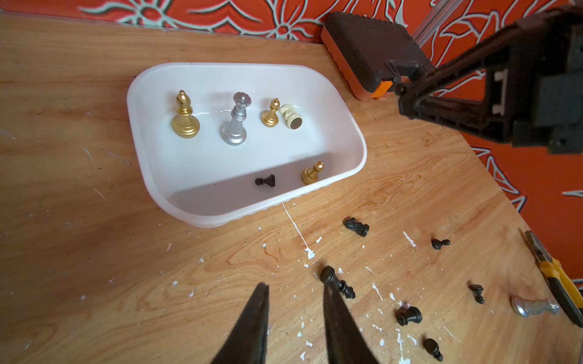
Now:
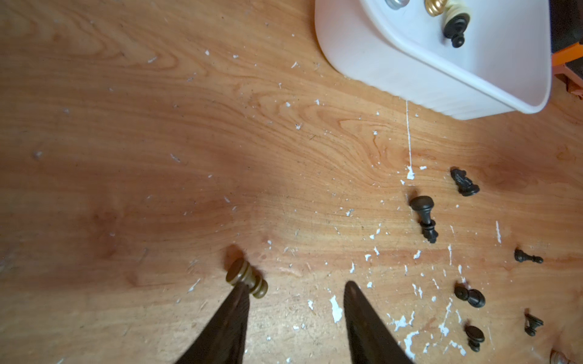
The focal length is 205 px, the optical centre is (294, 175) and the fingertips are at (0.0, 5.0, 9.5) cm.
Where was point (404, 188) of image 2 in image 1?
[310, 269]
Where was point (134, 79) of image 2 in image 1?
out of view
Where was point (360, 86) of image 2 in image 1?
[235, 220]
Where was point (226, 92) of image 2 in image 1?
[112, 317]
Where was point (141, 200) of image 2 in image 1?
out of view
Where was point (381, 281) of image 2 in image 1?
out of view
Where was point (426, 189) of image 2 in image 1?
[329, 254]
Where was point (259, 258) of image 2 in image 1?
out of view
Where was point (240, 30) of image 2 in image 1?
[109, 255]
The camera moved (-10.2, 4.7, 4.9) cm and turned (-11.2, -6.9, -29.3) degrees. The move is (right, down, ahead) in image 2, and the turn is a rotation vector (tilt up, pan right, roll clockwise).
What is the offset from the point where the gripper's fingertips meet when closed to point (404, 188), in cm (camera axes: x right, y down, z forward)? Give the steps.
Match in image 1: (310, 269)
Lens distortion: small
Without the rotation = (310, 269) rotated by (11.2, 6.9, 29.3) degrees = (297, 228)
Parallax in x = 297 − 404 = -107 px
Pixels from centre = 297 − 294 = 3 px
Depth = (focal length × move right − pixels from centre × move ahead) ÷ parallax = (205 × (-10.2) − 3 × 4.9) ÷ (-107) = (-2091 − 14.7) ÷ (-107) = -2105.7 ÷ (-107) = 19.7 cm
Right of the camera = (x − centre x) × depth ÷ focal length = (404 − 294) × 19.7 ÷ 205 = 10.6 cm
Down from the camera = (y − centre y) × depth ÷ focal length = (188 − 175) × 19.7 ÷ 205 = 1.2 cm
From the fingertips = (right, down, depth) − fingertips = (10.6, 1.2, 19.7) − (0.0, 5.0, 9.5) = (10.6, -3.8, 10.2) cm
Between the fingers? no
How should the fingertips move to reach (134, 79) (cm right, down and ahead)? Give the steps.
Match in image 1: out of view, so can't triangulate
Estimated depth ≈ 12.1 cm
Right of the camera ≈ -9.5 cm
Down from the camera ≈ -5.4 cm
From the fingertips = (right, down, depth) − fingertips = (-9.5, -5.4, 12.1) − (0.0, 5.0, 9.5) = (-9.5, -10.4, 2.6) cm
Between the fingers? no
